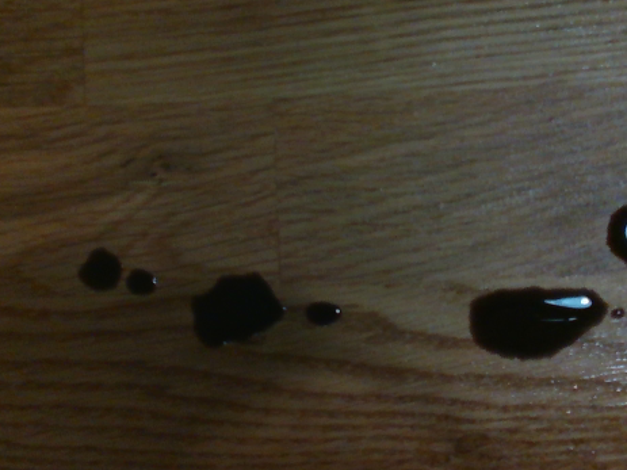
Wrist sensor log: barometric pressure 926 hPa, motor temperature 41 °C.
Q: Where along the depth axis is pixel (339,95), counting from the camera? Round it.
A: 0.21 meters
Q: Say whether the spill at pixel (532,321) is located less than 0.097 meters from the camera that shot this. Yes or no?
A: No
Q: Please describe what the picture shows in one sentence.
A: The picture shows several drops and puddles of dark liquid scattered across a brown wood-grain surface.
Q: What's the depth to pixel (69,264)? Round it.
A: 0.21 meters
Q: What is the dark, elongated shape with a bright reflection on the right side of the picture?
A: It is a puddle of dark liquid.
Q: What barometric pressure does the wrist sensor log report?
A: The reported barometric pressure is 926 hPa.
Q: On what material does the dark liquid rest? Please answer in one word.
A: Wood.
Q: What's the camera's distance to pixel (565,91)? Round it.
A: 0.21 meters
